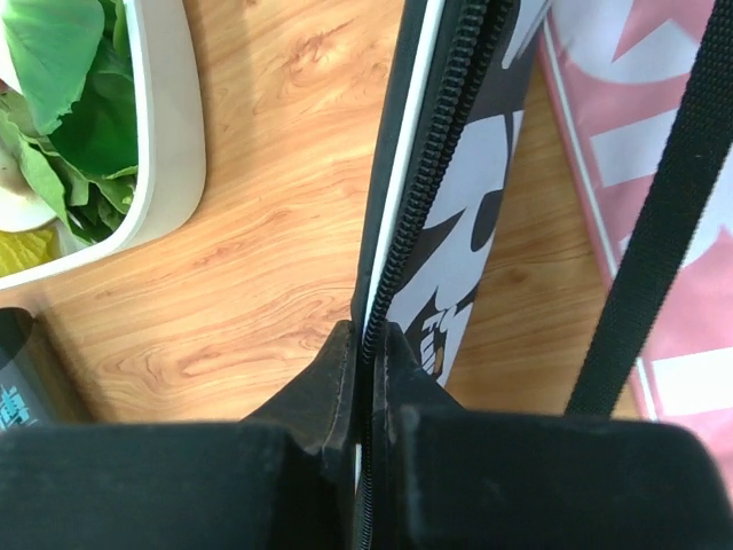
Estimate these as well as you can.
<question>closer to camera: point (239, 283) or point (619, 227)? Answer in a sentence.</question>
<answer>Checking point (239, 283) against point (619, 227), the one with less depth is point (619, 227).</answer>
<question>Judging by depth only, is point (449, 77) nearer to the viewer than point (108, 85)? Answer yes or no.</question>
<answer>Yes</answer>
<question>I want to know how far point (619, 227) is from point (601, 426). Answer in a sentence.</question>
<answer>A string stretched from point (619, 227) to point (601, 426) would measure 9.6 inches.</answer>
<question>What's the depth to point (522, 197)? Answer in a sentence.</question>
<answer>From the lens, point (522, 197) is about 11.0 inches away.</answer>
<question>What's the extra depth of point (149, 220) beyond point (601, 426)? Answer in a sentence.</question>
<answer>From the viewpoint, point (149, 220) is farther than point (601, 426) by approximately 11.7 inches.</answer>
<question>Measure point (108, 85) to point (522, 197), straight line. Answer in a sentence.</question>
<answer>A straight line from point (108, 85) to point (522, 197) would be 10.4 inches long.</answer>
